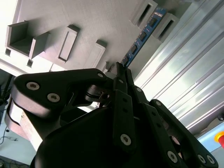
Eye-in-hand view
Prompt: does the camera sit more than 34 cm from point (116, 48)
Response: No

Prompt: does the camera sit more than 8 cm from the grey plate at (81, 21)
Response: Yes

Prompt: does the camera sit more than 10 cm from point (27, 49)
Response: Yes

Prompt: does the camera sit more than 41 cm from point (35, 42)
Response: No

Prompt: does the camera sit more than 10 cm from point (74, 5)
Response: Yes

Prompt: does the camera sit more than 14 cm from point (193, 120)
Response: Yes

